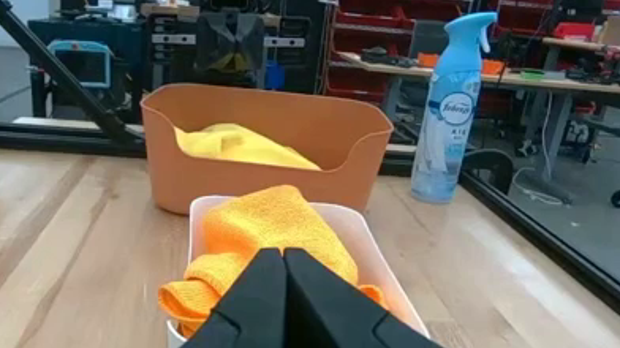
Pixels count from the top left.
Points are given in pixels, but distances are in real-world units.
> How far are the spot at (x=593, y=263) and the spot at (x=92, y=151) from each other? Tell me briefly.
~62.5 centimeters
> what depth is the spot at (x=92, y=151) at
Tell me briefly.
Maybe 70.6 centimeters.
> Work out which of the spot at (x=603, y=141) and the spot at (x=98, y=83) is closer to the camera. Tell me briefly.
The spot at (x=98, y=83), it seems.
